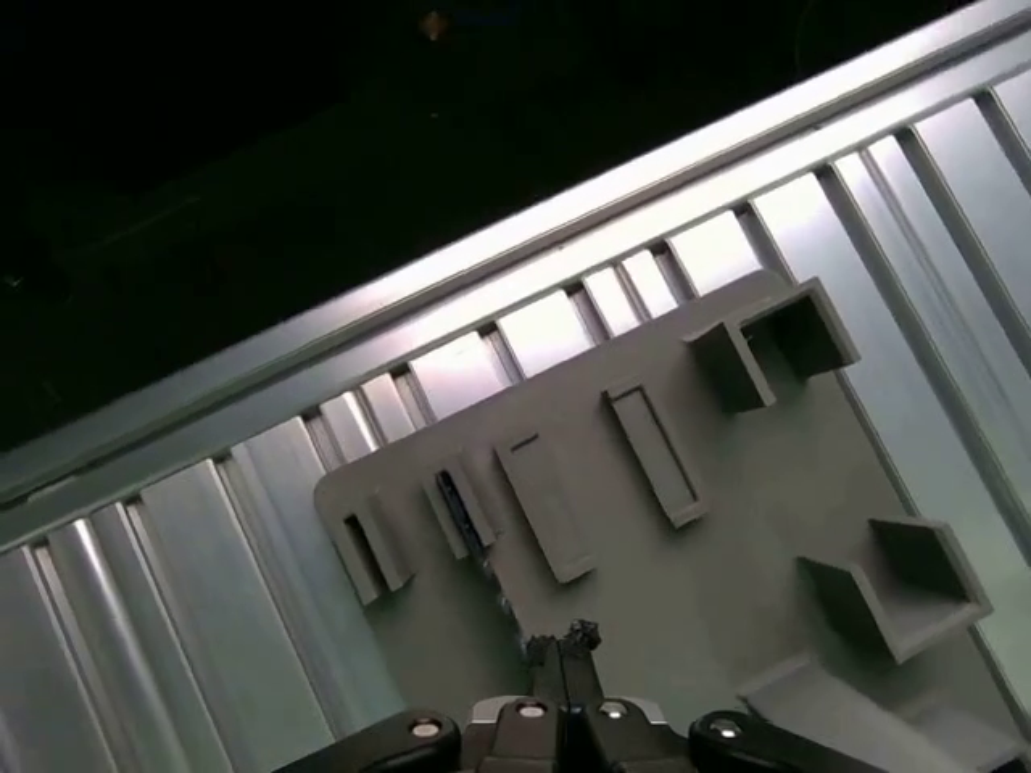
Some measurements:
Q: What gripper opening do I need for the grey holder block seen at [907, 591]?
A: approximately 0.052 metres
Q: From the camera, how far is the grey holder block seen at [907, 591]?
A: approximately 0.233 metres
